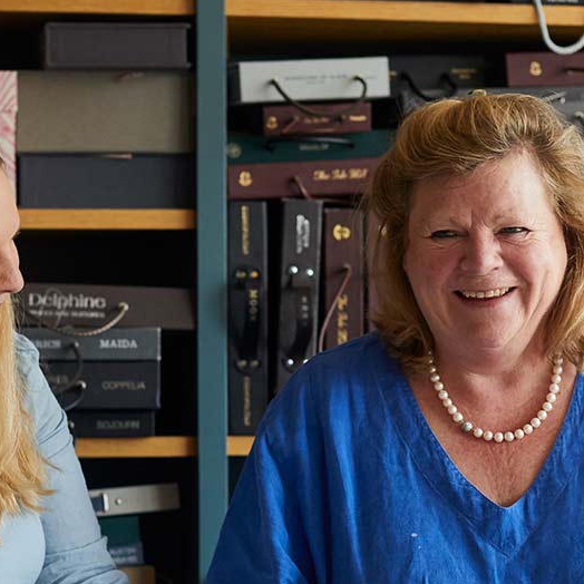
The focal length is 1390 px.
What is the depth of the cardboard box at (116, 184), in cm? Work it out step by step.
Endpoints: (17, 180), (193, 180)
Real size ≈ 29.8 cm
Size in the image = 193 - 17 = 176 px
Distance from the camera = focal length * real size / size in the image = 1390 * 29.8 / 176 = 235.4 cm
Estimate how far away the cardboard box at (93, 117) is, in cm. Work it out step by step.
Endpoints: (17, 111), (193, 112)
Real size ≈ 29.7 cm
Size in the image = sqrt((193 - 17)^2 + (112 - 111)^2) = 176 px
Distance from the camera = focal length * real size / size in the image = 1390 * 29.7 / 176 = 234.6 cm
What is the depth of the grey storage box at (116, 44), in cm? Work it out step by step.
Endpoints: (41, 46), (190, 46)
Real size ≈ 24.6 cm
Size in the image = 190 - 41 = 149 px
Distance from the camera = focal length * real size / size in the image = 1390 * 24.6 / 149 = 229.5 cm
